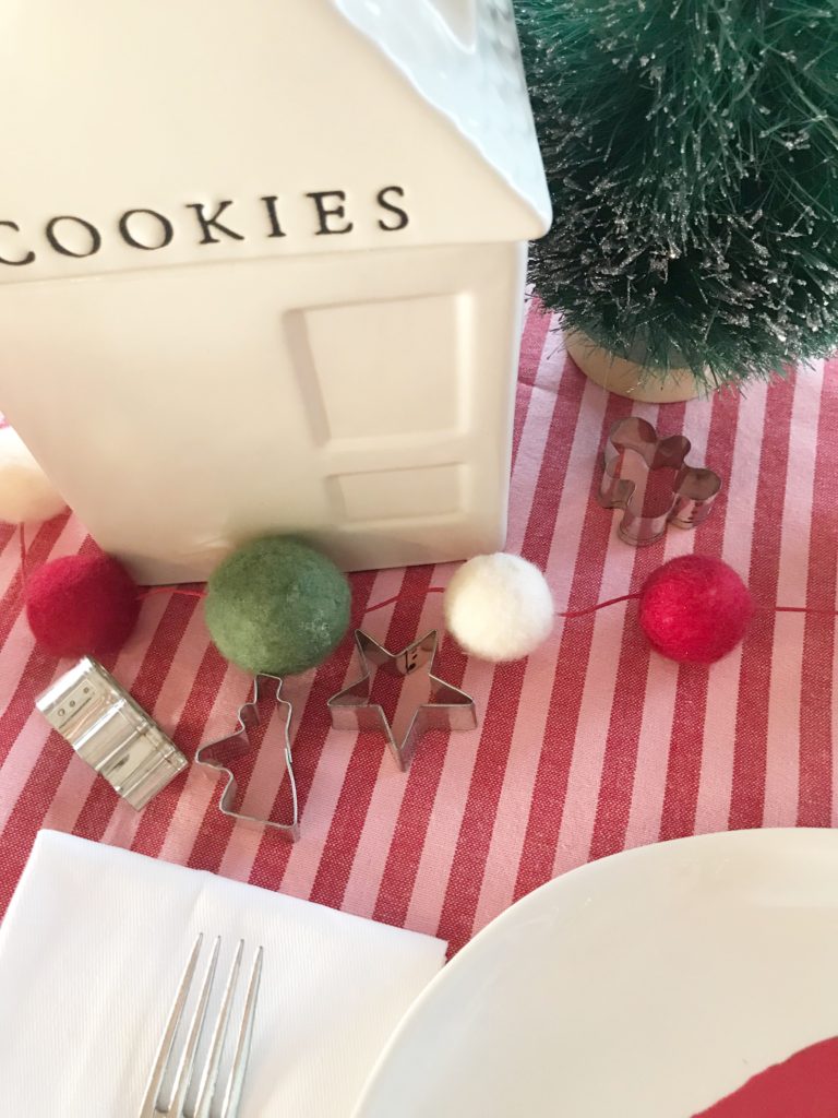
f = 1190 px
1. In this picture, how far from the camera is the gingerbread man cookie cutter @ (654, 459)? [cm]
About 40.5 centimetres.
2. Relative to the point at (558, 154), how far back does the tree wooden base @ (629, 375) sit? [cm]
Close to 9.0 centimetres.
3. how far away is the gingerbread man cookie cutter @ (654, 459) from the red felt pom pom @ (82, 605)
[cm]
Looks like 19.4 centimetres.
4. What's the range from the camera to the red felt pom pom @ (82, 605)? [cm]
It's 37.1 centimetres away.
